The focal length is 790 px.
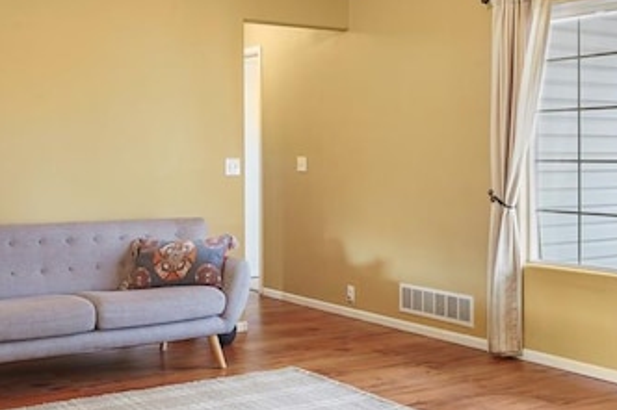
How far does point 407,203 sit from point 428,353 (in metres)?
1.16

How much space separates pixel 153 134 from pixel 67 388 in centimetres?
188

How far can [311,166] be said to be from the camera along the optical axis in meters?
6.75

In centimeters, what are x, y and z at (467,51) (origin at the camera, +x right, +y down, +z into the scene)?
(105, -104, 540)

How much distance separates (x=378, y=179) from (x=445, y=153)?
2.25 feet

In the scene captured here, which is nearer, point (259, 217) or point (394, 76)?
point (394, 76)

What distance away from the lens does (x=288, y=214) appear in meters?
7.02

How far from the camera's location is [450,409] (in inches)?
161

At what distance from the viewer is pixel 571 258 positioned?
16.5 ft

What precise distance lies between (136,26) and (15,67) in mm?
900

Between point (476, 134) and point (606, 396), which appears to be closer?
point (606, 396)

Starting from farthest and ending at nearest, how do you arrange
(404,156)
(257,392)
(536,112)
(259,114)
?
(259,114) > (404,156) > (536,112) > (257,392)

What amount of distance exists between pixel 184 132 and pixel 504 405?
274cm

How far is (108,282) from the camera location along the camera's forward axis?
4.88 m

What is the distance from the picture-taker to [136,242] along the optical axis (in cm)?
498

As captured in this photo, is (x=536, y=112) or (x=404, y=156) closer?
(x=536, y=112)

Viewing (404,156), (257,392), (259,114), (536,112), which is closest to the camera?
(257,392)

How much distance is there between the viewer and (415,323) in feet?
19.2

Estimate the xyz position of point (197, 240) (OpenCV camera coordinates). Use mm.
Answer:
(-720, 229, 5097)

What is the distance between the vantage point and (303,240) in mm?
6866

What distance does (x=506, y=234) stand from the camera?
5.08 m

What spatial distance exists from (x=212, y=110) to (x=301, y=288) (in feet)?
6.58

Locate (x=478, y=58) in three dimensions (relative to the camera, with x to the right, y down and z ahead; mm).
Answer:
(1109, -971, 5326)
